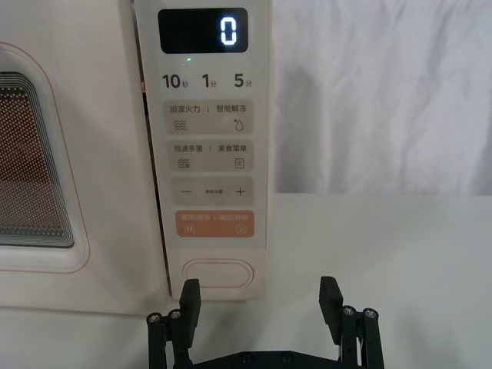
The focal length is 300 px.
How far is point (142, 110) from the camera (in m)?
0.199
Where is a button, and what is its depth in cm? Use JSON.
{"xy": [219, 273], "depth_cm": 24.5}
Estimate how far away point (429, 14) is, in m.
0.463
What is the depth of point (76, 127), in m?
0.204
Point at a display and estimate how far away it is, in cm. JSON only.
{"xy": [190, 31], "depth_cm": 17.8}
